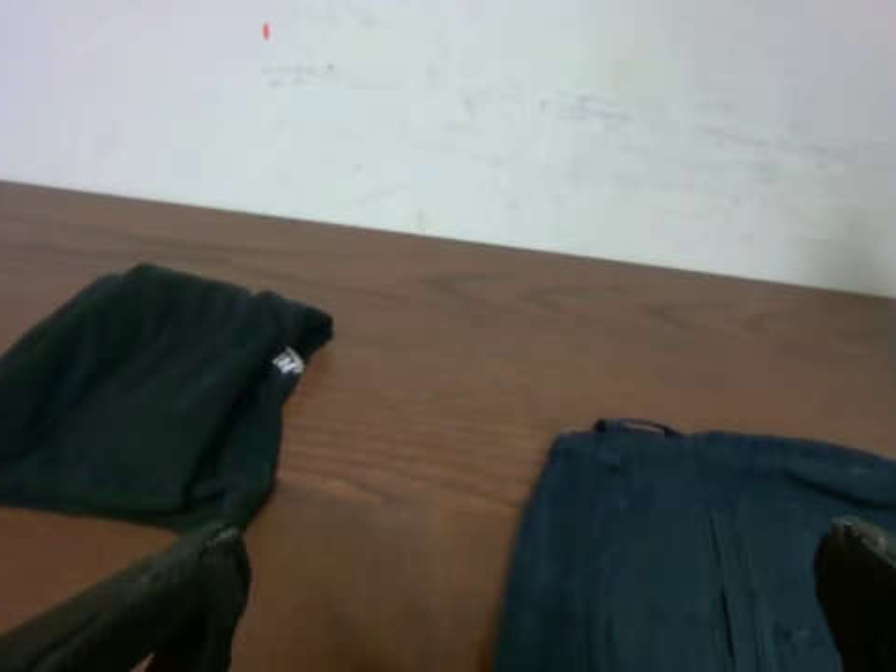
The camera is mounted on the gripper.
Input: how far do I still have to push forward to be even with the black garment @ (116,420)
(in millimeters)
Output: About 180 mm
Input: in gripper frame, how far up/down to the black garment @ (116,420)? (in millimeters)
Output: Down 97 mm
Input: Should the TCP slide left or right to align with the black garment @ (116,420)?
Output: Left
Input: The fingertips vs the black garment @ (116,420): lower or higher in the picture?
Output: Lower
